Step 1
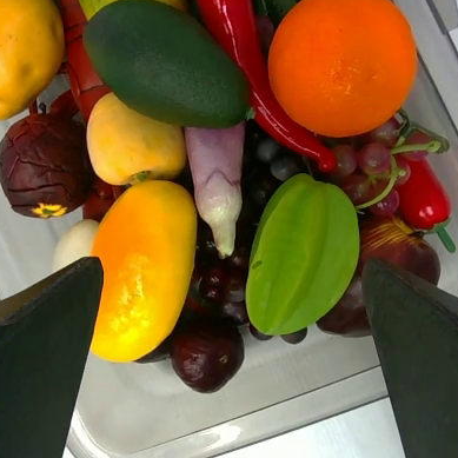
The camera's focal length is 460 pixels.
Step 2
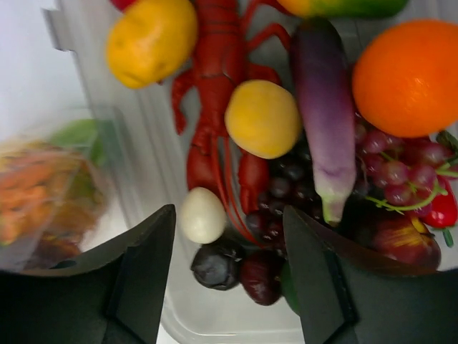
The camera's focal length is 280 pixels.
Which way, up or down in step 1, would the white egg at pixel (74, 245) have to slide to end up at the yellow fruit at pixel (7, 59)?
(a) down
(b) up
b
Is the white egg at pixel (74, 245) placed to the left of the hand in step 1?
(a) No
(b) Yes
b
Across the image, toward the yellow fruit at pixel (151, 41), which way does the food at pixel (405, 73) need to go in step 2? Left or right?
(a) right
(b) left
b
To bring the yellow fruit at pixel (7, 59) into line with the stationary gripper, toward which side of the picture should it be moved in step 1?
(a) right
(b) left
a
